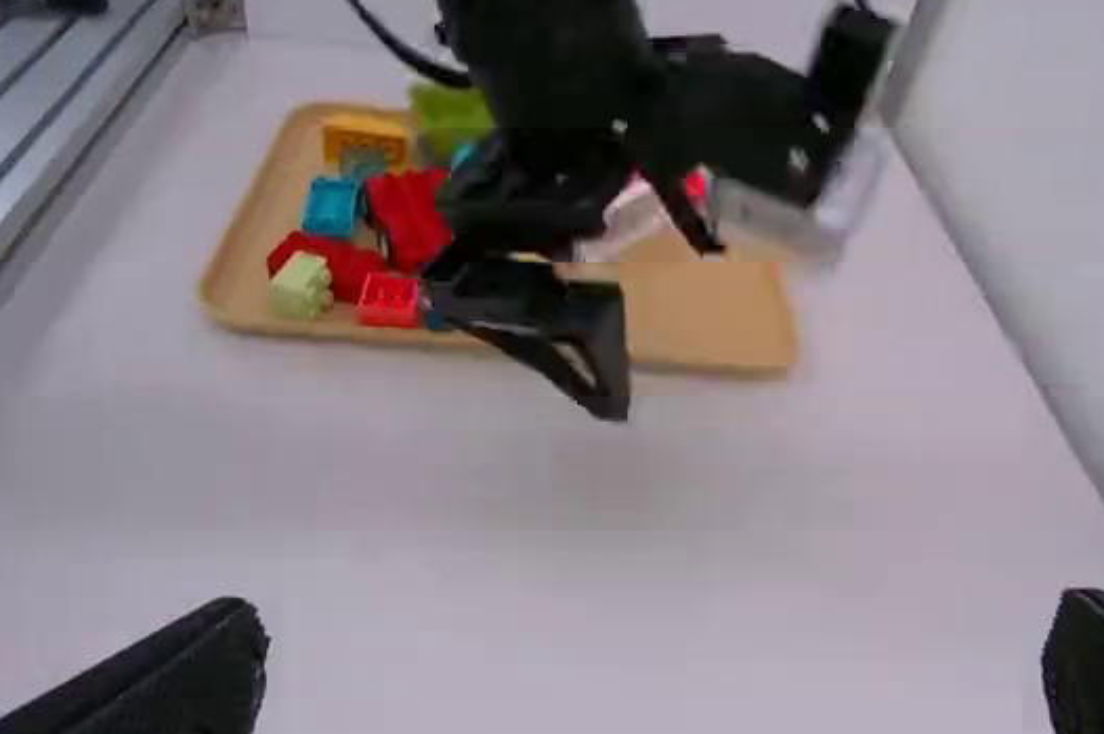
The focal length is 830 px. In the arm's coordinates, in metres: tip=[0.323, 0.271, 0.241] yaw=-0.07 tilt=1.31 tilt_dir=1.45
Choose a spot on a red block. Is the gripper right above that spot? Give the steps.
Red block: pixel (389, 303)
Spot straight below the gripper: below the image
Offset right in the image ≈ -0.117 m
Offset up in the image ≈ 0.334 m
Image right, in the arm's axes = (cos(yaw), sin(yaw)) = (cos(-0.07), sin(-0.07)) = (0.998, -0.070)
Image up, in the arm's axes = (-sin(yaw), cos(yaw)) = (0.070, 0.998)
Move = offset right * image right + offset up * image up = -0.117 * (0.998, -0.070) + 0.334 * (0.070, 0.998) = (-0.093, 0.342) m
New position = tip + move = (0.323, 0.271) + (-0.093, 0.342) = (0.230, 0.613) m
Distance to move = sqrt((-0.093)^2 + 0.342^2) = 0.354 m
Lined up (within 0.02 m)? 0.354 >= 0.02, so no
